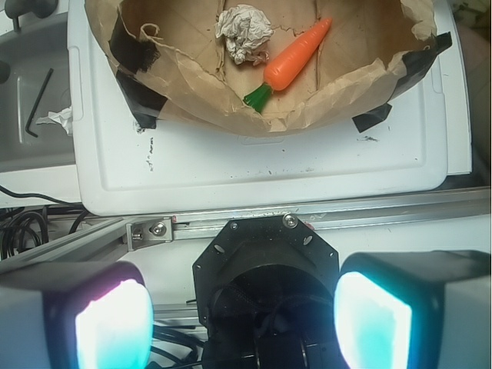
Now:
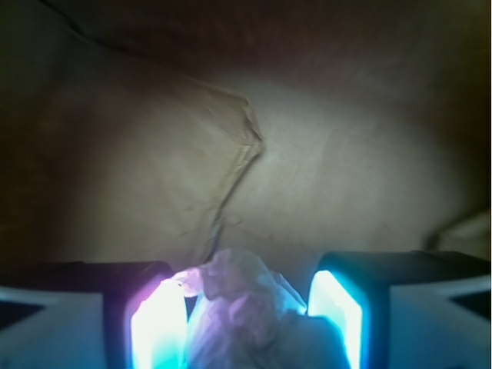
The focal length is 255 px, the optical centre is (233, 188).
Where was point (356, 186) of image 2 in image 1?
[287, 16]
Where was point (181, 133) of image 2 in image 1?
[210, 20]
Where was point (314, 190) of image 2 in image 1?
[272, 23]
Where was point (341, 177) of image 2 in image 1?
[280, 15]
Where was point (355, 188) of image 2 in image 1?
[287, 17]
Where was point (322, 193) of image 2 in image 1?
[275, 23]
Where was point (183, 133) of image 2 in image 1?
[211, 20]
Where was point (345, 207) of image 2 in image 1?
[286, 25]
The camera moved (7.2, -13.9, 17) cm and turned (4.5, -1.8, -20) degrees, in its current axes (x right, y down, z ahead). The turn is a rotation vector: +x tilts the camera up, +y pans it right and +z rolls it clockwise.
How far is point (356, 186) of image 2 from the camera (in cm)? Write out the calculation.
Match in image 1: (287, 16)
Lens distortion: too large to triangulate
Depth by eye ~ 11.9 cm
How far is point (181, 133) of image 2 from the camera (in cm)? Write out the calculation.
Match in image 1: (210, 20)
Lens distortion: too large to triangulate
Depth by eye ~ 12.6 cm
